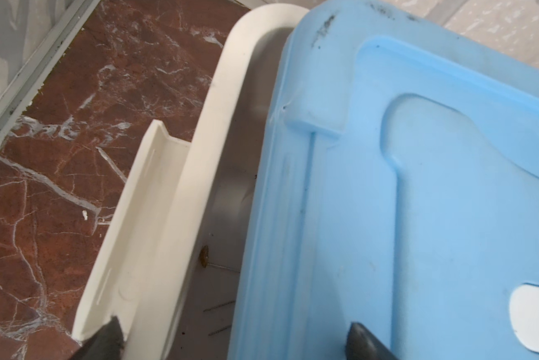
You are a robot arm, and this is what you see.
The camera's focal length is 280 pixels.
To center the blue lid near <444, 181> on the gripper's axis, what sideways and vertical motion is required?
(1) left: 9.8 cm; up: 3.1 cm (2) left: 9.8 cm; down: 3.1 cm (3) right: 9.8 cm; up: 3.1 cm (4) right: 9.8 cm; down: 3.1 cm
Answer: (3) right: 9.8 cm; up: 3.1 cm
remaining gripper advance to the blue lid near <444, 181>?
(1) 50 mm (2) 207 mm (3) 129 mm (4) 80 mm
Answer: (1) 50 mm
